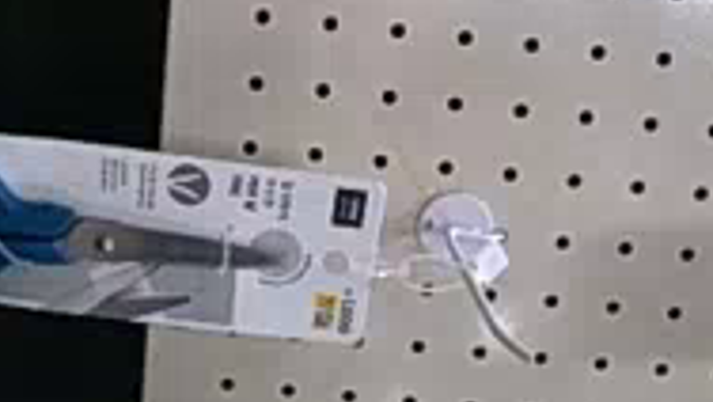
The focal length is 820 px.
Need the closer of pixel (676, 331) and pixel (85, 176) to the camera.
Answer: Pixel (85, 176).
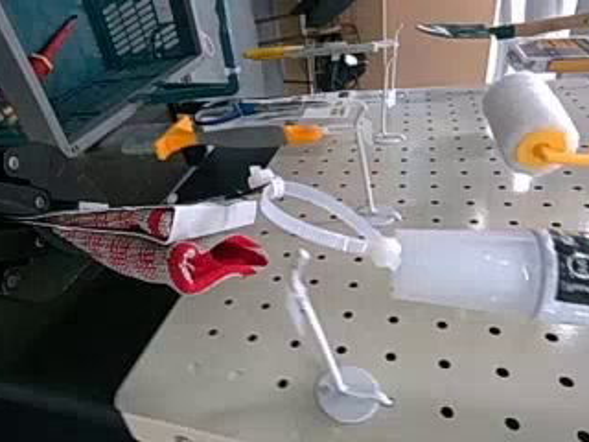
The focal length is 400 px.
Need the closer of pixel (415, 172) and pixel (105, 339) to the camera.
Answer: Pixel (105, 339).
